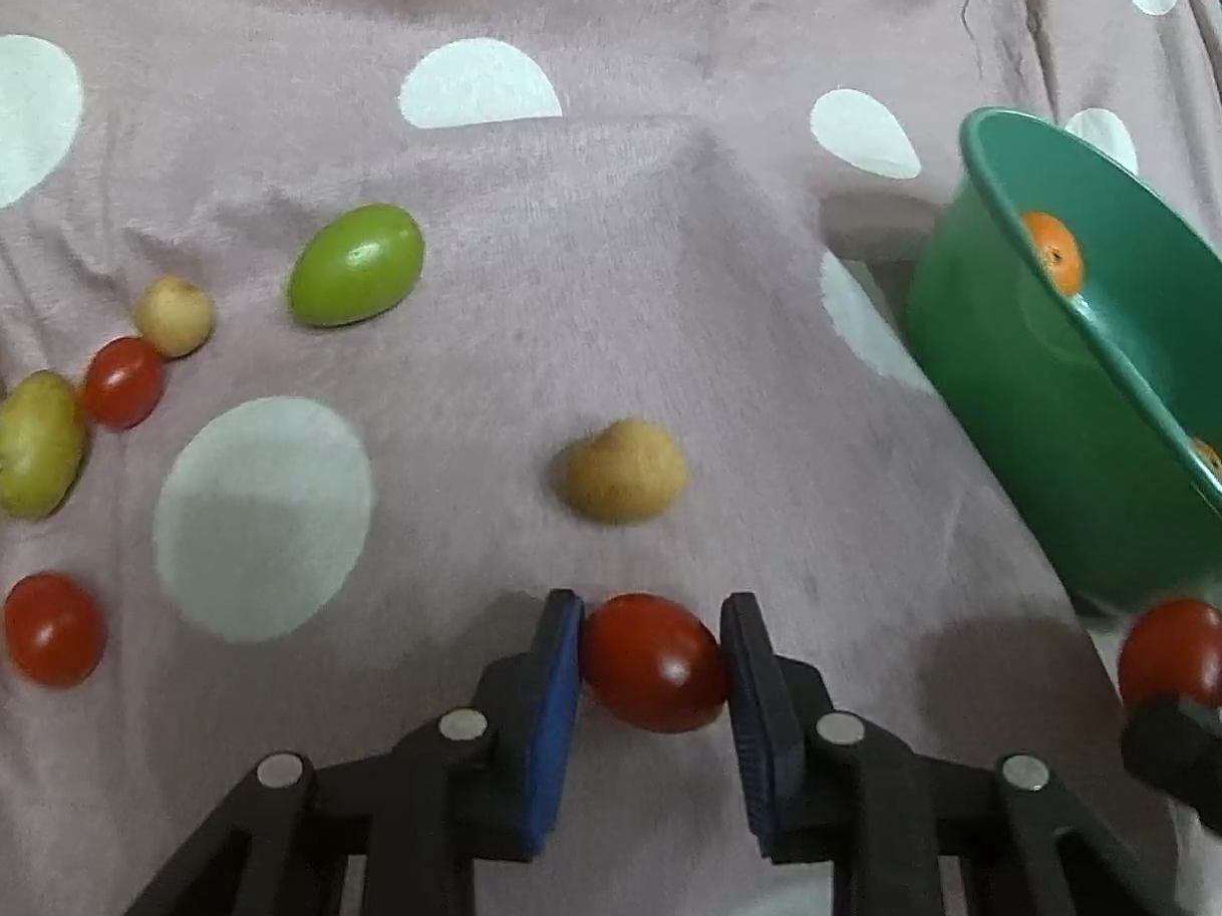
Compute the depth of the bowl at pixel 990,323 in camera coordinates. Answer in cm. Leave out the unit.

13.6

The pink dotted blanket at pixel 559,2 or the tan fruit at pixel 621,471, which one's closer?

tan fruit

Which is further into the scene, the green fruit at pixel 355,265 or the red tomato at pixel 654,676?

green fruit

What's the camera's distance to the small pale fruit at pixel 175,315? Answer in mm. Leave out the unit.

143

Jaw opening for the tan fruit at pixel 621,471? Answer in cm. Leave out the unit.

3.2

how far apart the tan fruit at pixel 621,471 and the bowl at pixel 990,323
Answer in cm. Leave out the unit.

9.9

